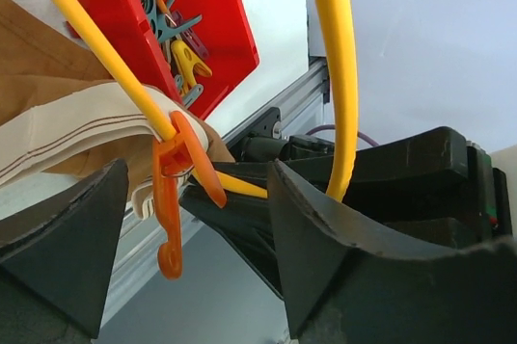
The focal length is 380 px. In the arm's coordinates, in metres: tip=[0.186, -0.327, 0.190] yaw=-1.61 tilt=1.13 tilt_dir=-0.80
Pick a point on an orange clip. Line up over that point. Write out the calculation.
Orange clip: at (176, 155)
Spot straight below the gripper: (170, 161)
Error right in the picture ≈ 0.002 m
Error up in the picture ≈ 0.002 m
Picture right, in the arm's axes = (cos(yaw), sin(yaw)) = (cos(-1.61), sin(-1.61)) = (-0.039, -0.999)
Picture up, in the arm's axes = (-sin(yaw), cos(yaw)) = (0.999, -0.039)
Move = error right × picture right + error up × picture up = 0.002 × (-0.039, -0.999) + 0.002 × (0.999, -0.039) = (0.002, -0.002) m
Goal = tip + move = (0.186, -0.327) + (0.002, -0.002) = (0.188, -0.329) m
Distance to move = √(0.002² + (-0.002)²) = 0.003 m
Already lined up (within 0.02 m)? 0.003 < 0.02, so yes
